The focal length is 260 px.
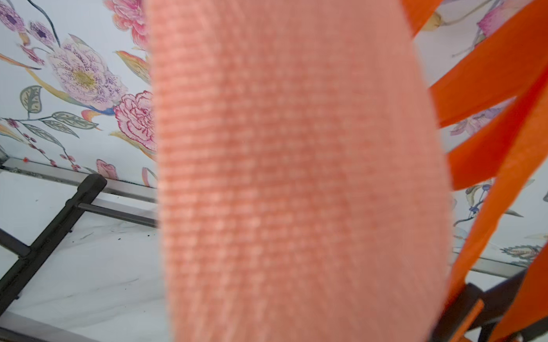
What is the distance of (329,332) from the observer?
6.1cm

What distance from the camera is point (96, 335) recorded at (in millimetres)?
416

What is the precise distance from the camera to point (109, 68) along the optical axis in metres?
0.375

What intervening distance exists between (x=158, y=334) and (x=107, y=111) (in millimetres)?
328

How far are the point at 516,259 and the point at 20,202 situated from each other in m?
0.930

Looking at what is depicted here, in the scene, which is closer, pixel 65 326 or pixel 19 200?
pixel 65 326

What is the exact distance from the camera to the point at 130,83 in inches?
15.18

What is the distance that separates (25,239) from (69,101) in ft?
0.794

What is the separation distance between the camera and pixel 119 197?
0.548 metres

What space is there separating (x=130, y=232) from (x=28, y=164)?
0.327 meters

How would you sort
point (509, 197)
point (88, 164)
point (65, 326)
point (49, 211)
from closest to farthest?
1. point (509, 197)
2. point (65, 326)
3. point (49, 211)
4. point (88, 164)

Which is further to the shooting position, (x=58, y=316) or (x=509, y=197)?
(x=58, y=316)

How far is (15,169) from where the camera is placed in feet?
1.989

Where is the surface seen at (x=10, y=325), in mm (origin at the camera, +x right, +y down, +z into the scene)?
(-372, 202, 427)

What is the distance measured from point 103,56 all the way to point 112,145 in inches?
7.40

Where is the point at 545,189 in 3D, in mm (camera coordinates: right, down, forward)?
(379, 25, 342)

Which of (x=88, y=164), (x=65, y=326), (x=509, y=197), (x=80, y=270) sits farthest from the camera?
(x=88, y=164)

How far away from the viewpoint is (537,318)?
0.133 metres

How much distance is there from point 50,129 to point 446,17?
653 mm

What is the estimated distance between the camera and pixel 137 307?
43.4 cm

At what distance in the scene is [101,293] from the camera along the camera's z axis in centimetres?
44.7

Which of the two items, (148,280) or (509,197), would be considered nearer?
(509,197)

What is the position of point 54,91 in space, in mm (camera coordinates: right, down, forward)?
(-351, -121, 438)
